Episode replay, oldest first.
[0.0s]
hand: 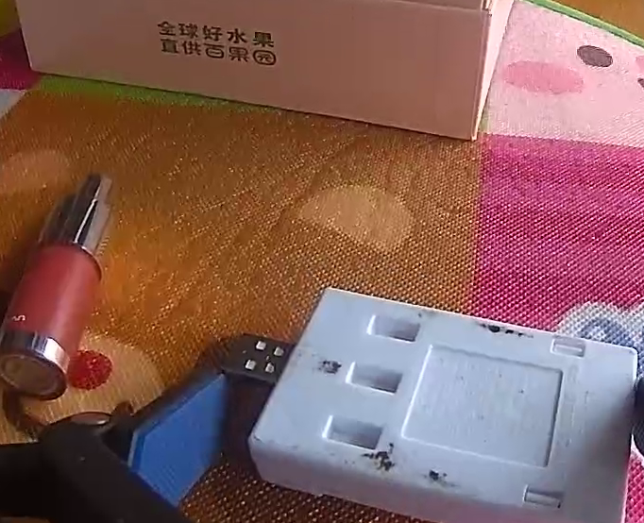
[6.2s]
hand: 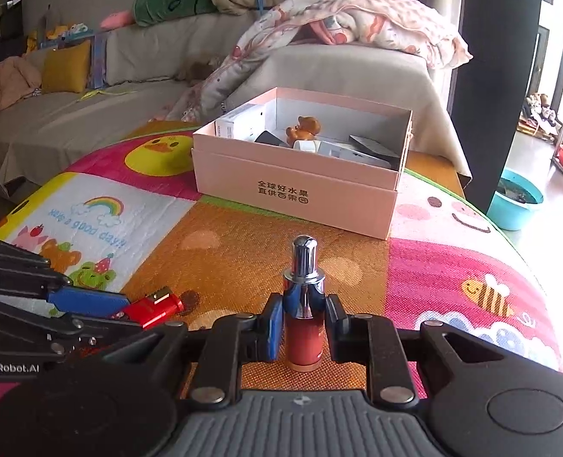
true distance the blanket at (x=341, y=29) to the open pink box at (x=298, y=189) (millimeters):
315
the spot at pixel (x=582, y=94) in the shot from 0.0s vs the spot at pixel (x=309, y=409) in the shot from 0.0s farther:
spot at pixel (x=582, y=94) in the shot from 0.0s
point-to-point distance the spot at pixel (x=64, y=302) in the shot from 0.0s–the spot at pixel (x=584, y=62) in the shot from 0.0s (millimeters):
235
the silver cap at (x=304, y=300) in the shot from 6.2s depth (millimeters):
119
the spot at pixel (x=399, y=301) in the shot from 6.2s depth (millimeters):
214
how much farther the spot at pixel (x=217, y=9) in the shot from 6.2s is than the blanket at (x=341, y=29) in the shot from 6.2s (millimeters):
524
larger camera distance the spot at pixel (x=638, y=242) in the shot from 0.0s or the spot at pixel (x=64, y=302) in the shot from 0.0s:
spot at pixel (x=638, y=242) in the shot from 0.0s
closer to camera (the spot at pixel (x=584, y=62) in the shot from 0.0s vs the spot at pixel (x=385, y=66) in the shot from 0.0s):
spot at pixel (x=385, y=66) in the shot from 0.0s
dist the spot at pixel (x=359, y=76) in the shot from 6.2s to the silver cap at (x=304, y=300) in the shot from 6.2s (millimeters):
391
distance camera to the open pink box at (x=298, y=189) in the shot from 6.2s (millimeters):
272
